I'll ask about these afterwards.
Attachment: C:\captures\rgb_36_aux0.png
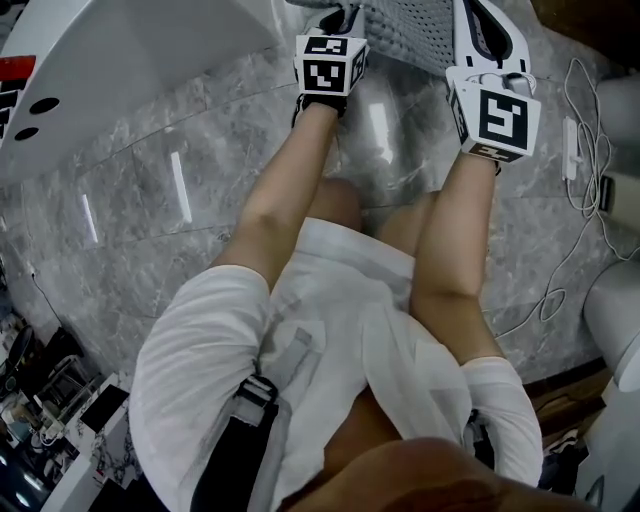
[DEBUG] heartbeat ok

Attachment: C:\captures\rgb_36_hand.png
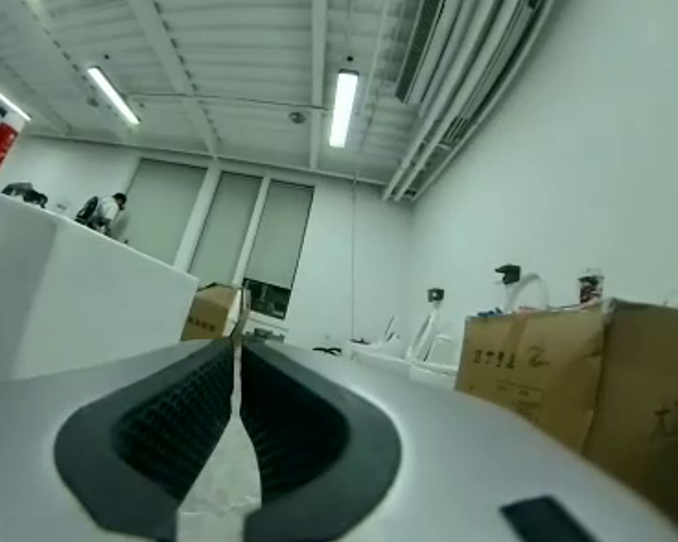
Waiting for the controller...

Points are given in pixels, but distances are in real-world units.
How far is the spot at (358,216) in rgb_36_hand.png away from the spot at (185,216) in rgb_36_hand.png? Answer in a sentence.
distance from the spot at (358,216) in rgb_36_hand.png to the spot at (185,216) in rgb_36_hand.png is roughly 8.9 feet
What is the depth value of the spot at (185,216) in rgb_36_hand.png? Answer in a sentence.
Seen from the camera, the spot at (185,216) in rgb_36_hand.png lies at a depth of 12.7 feet.
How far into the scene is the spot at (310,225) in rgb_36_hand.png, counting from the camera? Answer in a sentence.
The spot at (310,225) in rgb_36_hand.png appears at a camera distance of 13.5 feet.
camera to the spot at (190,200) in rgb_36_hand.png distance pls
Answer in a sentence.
The camera sees the spot at (190,200) in rgb_36_hand.png at a depth of 12.8 feet.
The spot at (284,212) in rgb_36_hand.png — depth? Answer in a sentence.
Looking through the camera, the spot at (284,212) in rgb_36_hand.png is about 13.6 feet away.
